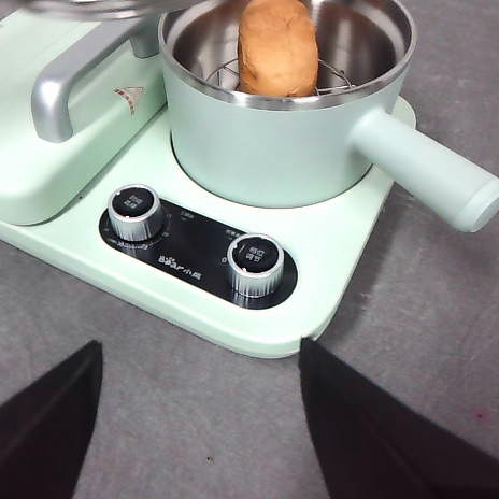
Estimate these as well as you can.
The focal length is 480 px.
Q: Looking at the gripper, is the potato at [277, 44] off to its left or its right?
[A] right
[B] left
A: [A] right
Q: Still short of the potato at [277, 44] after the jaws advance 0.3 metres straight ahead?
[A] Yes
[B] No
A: [B] No
